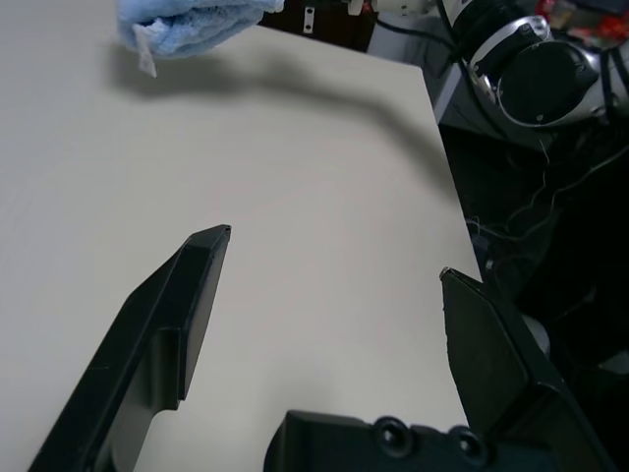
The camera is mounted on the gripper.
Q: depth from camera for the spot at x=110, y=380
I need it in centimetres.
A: about 6.0 cm
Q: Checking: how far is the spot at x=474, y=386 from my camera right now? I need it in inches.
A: about 3.7 in
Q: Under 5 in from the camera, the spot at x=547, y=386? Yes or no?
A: yes
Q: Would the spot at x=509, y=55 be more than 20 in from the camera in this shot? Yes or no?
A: no
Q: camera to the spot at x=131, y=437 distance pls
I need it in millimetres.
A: about 65 mm
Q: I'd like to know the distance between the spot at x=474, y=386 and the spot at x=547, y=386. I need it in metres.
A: about 0.022 m
